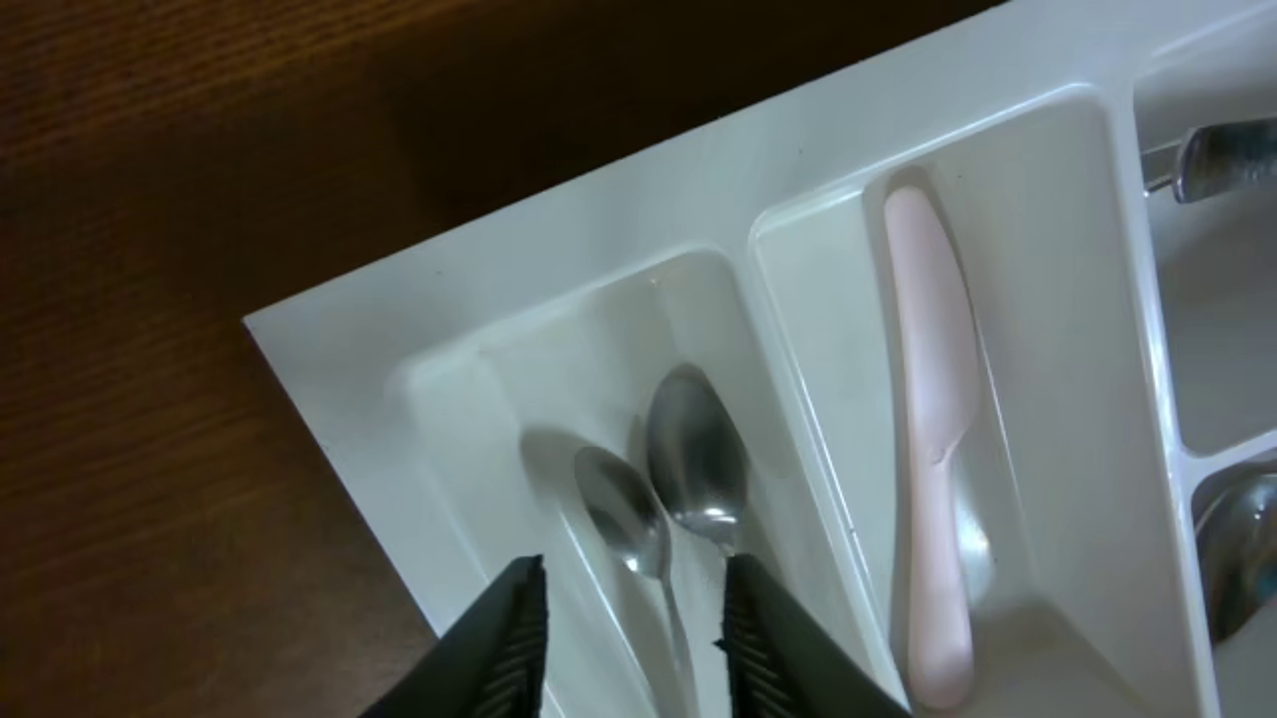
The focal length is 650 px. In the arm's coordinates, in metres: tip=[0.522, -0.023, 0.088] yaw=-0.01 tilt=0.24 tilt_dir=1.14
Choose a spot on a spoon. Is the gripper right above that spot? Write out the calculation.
Spoon: pixel (693, 439)
Spot straight below the gripper: (607, 399)
Error right in the picture ≈ 0.024 m
Error up in the picture ≈ -0.011 m
Picture right, in the arm's axes = (cos(yaw), sin(yaw)) = (cos(-0.01), sin(-0.01)) = (1.000, -0.010)
Picture up, in the arm's axes = (-sin(yaw), cos(yaw)) = (0.010, 1.000)
Move = error right * picture right + error up * picture up = 0.024 * (1.000, -0.010) + (-0.011) * (0.010, 1.000) = (0.024, -0.011) m
New position = tip + move = (0.522, -0.023) + (0.024, -0.011) = (0.546, -0.034) m
Length of the move = sqrt(0.024^2 + (-0.011)^2) = 0.026 m
Lined up (within 0.02 m)? 0.026 >= 0.02, so no
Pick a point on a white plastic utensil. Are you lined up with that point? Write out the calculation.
White plastic utensil: pixel (938, 328)
Spot straight below the gripper: (607, 399)
Error right in the picture ≈ 0.095 m
Error up in the picture ≈ 0.020 m
Picture right, in the arm's axes = (cos(yaw), sin(yaw)) = (cos(-0.01), sin(-0.01)) = (1.000, -0.010)
Picture up, in the arm's axes = (-sin(yaw), cos(yaw)) = (0.010, 1.000)
Move = error right * picture right + error up * picture up = 0.095 * (1.000, -0.010) + 0.020 * (0.010, 1.000) = (0.095, 0.019) m
New position = tip + move = (0.522, -0.023) + (0.095, 0.019) = (0.617, -0.004) m
Length of the move = sqrt(0.095^2 + 0.019^2) = 0.097 m
Lined up (within 0.02 m)? 0.097 >= 0.02, so no
